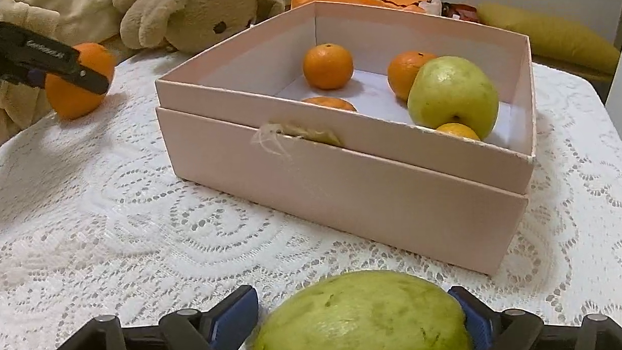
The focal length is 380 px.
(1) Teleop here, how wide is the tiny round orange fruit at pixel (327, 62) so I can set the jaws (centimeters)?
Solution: 4.2 cm
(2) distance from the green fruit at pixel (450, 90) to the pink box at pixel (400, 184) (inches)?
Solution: 3.5 in
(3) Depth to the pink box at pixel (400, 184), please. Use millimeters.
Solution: 154 mm
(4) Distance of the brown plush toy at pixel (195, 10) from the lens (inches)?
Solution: 13.3 in
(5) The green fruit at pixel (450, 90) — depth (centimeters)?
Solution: 20.9 cm
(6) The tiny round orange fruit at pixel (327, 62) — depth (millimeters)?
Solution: 287 mm
